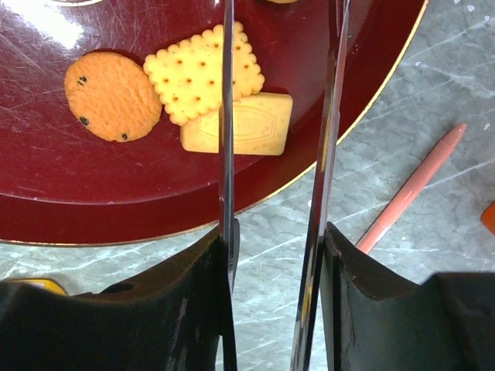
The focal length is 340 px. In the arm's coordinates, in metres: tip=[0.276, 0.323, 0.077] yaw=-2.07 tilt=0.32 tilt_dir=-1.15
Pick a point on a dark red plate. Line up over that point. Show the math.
Dark red plate: pixel (59, 187)
Where the gripper would land: (262, 159)
Gap right in the picture ~ -0.113 m
Gap up in the picture ~ -0.006 m
Picture right, in the arm's axes = (cos(yaw), sin(yaw)) = (cos(-2.07), sin(-2.07)) = (-0.479, -0.878)
Picture up, in the arm's axes = (-sin(yaw), cos(yaw)) = (0.878, -0.479)
Move = gap right * picture right + gap up * picture up = -0.113 * (-0.479, -0.878) + (-0.006) * (0.878, -0.479) = (0.049, 0.102) m
New position = tip + move = (0.276, 0.323) + (0.049, 0.102) = (0.325, 0.425) m
Distance to move = sqrt(0.049**2 + 0.102**2) = 0.113 m
Lined up before moving (within 0.02 m)? 0.113 >= 0.02, so no
